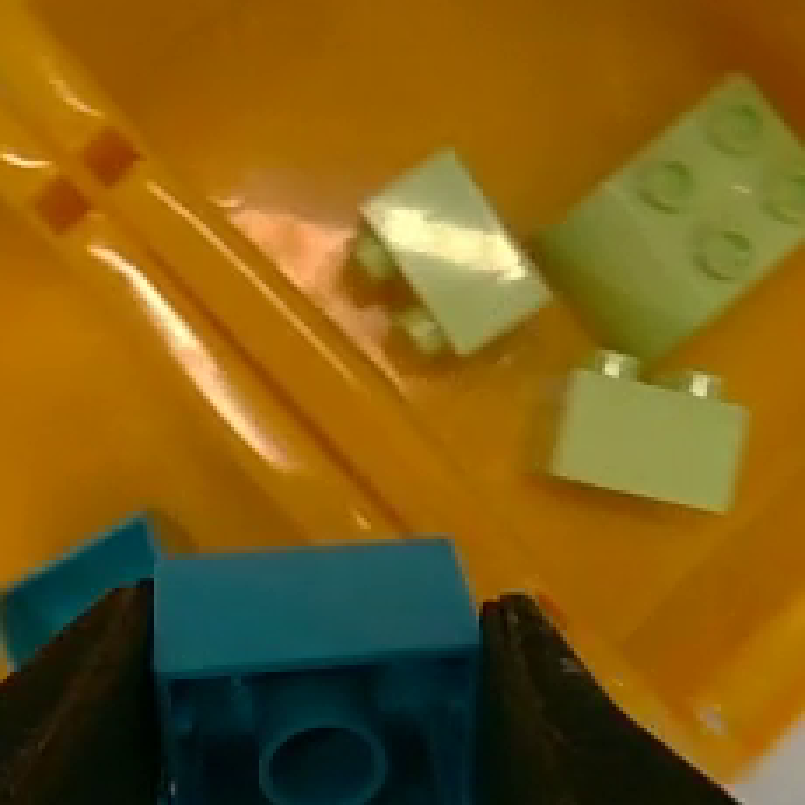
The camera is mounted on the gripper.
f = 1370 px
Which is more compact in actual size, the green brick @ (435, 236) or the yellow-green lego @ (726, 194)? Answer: green brick
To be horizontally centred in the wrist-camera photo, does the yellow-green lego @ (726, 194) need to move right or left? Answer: left
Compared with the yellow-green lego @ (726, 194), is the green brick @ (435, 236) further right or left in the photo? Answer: left
